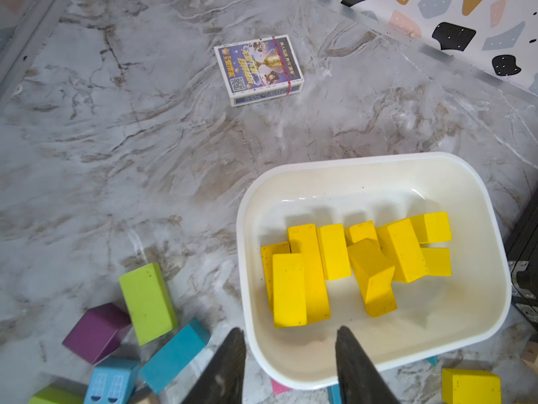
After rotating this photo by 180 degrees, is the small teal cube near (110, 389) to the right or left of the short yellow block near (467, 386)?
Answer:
right
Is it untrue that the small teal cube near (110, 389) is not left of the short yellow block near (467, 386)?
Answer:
yes
